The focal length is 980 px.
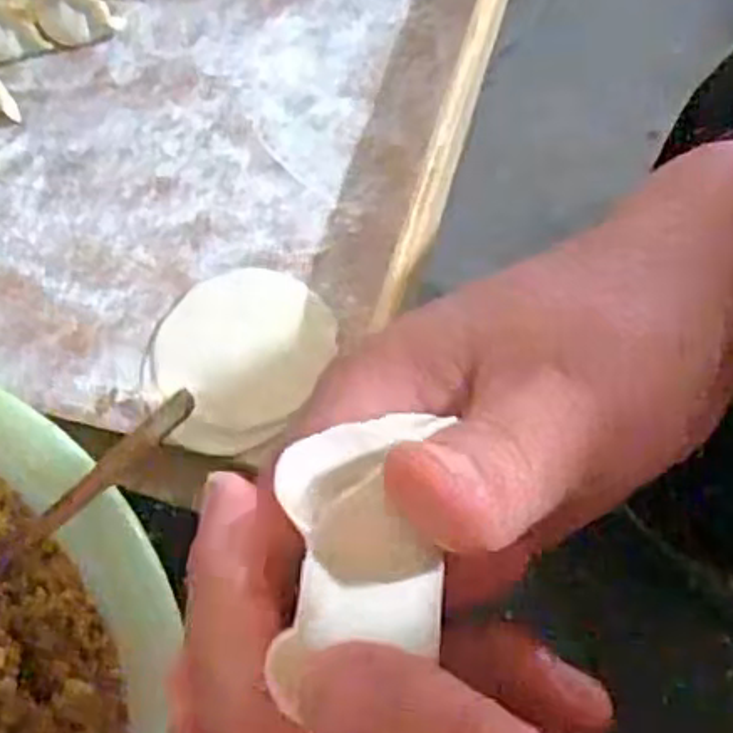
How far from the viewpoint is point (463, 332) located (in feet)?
0.692

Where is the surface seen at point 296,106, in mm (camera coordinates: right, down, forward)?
(-37, -134, 502)

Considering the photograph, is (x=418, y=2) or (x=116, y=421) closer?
(x=116, y=421)

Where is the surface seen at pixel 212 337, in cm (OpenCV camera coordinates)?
(-7.0, -1.3, 44.0)

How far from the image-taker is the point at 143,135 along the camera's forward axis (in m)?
0.496

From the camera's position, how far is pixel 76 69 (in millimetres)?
520

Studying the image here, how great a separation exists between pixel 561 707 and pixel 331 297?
0.266 m

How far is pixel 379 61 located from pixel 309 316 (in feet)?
0.540

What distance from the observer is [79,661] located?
14.71 inches

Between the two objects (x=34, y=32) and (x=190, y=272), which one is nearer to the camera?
(x=190, y=272)

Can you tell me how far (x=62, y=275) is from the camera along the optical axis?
1.514 ft

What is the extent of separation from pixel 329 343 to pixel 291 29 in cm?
20.3

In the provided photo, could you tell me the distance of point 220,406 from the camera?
0.417m

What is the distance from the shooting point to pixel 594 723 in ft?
0.684

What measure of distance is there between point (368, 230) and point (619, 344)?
268 mm

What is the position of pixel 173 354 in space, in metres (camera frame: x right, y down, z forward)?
(-0.087, -0.005, 0.436)

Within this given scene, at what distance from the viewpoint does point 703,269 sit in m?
0.227

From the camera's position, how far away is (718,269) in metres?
0.229

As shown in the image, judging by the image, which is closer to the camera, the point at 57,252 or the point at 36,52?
the point at 57,252

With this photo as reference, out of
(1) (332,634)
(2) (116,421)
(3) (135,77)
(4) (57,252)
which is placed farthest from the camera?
(3) (135,77)

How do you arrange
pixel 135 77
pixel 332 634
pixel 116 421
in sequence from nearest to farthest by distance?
pixel 332 634 → pixel 116 421 → pixel 135 77

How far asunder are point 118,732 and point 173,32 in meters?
0.364

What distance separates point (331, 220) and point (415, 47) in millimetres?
123
